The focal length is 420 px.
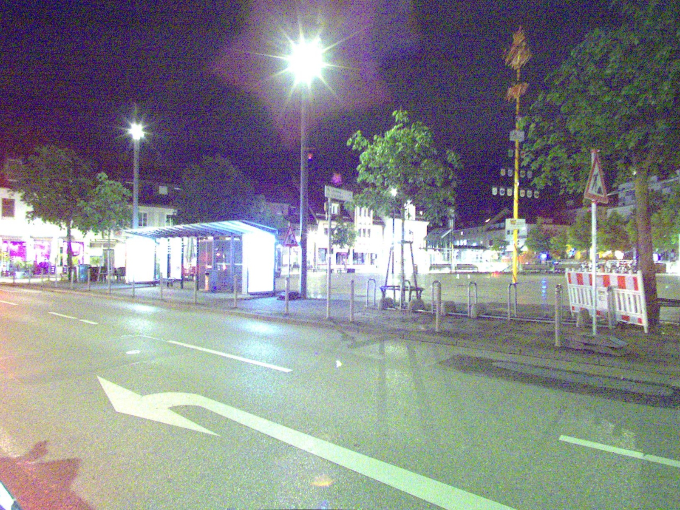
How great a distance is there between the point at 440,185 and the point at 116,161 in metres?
39.0

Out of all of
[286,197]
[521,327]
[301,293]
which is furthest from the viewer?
[286,197]

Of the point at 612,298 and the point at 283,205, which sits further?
the point at 283,205

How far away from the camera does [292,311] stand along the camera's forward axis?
11.1 metres

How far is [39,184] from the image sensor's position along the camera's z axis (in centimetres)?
2353

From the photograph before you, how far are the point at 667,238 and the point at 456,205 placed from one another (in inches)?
1951

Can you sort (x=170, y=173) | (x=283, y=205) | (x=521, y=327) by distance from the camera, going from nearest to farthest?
1. (x=521, y=327)
2. (x=170, y=173)
3. (x=283, y=205)

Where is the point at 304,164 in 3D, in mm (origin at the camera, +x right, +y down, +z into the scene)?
(-1197, -2923, 13977)

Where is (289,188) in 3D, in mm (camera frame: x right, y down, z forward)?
(-6727, -8493, 55653)

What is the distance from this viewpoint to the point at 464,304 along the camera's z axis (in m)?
12.7

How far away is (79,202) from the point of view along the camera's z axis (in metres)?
26.6

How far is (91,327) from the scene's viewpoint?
8683mm

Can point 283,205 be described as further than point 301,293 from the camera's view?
Yes

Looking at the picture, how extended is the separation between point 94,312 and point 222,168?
23775mm

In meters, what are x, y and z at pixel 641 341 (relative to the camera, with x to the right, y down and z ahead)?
(5.00, 1.39, 7.45)

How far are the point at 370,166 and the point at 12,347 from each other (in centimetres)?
921

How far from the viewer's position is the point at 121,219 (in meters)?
22.5

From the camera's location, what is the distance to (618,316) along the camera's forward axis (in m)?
8.44

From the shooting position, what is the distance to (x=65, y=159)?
24.7 metres

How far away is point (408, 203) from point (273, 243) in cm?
534

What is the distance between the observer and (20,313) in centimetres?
1104

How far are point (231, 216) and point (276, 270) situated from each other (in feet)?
62.9

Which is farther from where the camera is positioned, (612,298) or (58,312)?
(58,312)
